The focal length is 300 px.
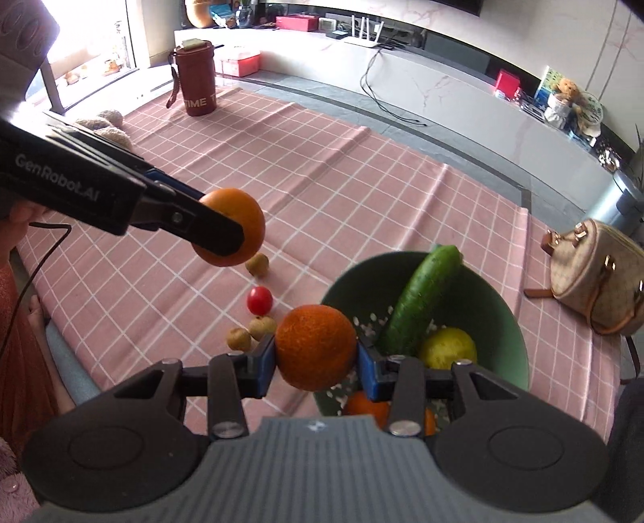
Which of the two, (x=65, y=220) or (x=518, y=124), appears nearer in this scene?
(x=65, y=220)

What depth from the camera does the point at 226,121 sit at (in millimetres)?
517

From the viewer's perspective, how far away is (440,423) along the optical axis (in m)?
0.246

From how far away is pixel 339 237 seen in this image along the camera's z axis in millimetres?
367

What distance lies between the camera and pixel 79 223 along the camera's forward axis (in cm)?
35.4

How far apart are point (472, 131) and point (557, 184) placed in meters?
0.565

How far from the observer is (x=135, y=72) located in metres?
1.820

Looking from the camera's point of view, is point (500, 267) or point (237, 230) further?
point (500, 267)

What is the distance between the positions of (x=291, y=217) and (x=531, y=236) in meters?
0.393

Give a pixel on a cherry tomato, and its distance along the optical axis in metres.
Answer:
(260, 301), 0.290 metres

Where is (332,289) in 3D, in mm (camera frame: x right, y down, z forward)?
(12, 14, 235)

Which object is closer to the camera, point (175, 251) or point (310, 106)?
point (175, 251)

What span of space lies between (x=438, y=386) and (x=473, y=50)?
74.84 inches

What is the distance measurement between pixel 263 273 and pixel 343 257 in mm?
95

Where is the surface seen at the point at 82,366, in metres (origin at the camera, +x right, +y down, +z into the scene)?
(-0.262, 0.107, 0.248)

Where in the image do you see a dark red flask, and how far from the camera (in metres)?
[196, 79], 0.465 metres

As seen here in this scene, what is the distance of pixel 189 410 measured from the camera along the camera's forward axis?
240 mm

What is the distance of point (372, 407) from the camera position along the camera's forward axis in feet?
0.714

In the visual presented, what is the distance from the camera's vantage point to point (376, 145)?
0.499m
